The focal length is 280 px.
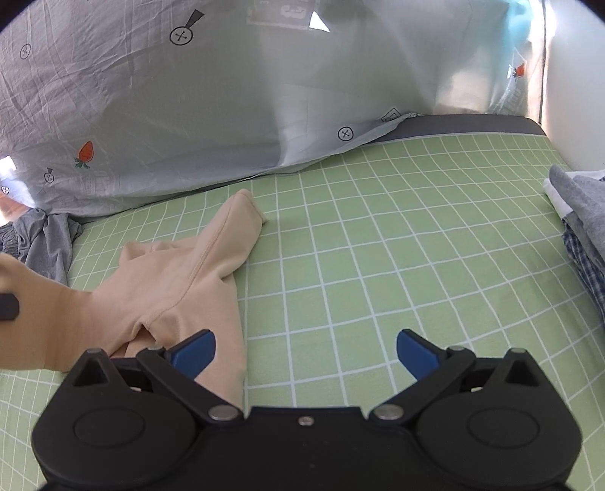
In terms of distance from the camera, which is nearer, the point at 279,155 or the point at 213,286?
the point at 213,286

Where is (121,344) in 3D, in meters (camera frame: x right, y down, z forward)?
(-0.178, 0.078, 0.216)

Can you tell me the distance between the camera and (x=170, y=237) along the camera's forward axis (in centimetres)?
36.9

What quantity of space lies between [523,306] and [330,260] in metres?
0.211

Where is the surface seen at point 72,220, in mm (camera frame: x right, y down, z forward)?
(-501, -89, 434)

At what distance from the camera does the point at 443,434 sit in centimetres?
4.5

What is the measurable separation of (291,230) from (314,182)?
0.115m

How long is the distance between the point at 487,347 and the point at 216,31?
1.417 ft

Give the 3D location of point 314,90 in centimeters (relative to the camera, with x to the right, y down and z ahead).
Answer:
(0.8, -25.2, 35.7)

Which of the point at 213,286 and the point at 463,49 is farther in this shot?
the point at 463,49

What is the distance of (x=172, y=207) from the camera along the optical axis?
424 mm

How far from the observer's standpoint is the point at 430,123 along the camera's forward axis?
442 mm

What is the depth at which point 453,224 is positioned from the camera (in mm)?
311

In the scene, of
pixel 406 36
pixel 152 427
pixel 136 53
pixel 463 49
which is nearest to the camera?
pixel 152 427

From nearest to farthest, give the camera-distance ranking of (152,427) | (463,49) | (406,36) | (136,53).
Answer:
(152,427) < (136,53) < (406,36) < (463,49)

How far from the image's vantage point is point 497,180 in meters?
0.373

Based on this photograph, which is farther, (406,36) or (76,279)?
(76,279)

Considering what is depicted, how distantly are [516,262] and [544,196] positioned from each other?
20.4 cm

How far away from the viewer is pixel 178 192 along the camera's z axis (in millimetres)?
448

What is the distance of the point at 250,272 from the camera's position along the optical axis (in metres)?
0.298

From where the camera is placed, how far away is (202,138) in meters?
0.373

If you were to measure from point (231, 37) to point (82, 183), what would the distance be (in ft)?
1.229

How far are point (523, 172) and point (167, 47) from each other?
0.595 metres
